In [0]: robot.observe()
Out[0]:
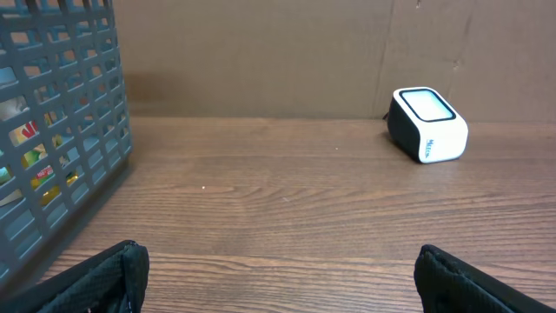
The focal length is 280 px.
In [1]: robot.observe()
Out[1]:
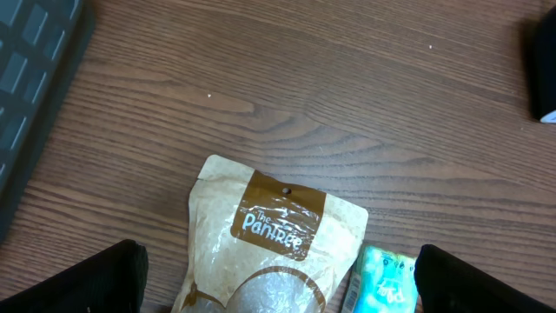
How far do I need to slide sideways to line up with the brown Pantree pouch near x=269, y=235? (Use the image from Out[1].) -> Left by 0.007 metres
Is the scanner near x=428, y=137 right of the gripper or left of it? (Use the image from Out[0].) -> Right
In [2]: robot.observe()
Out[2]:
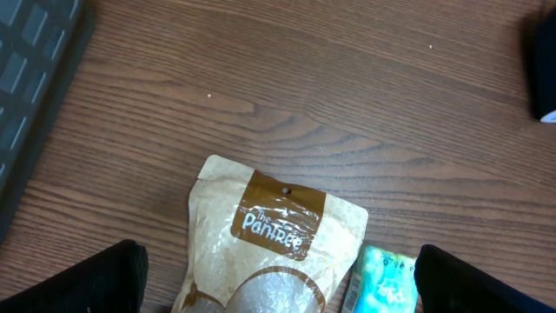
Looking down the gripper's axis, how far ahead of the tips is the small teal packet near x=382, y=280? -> Around 0.092 metres
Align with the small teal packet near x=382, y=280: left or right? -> Right
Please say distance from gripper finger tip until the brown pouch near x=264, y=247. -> Around 0.137 metres
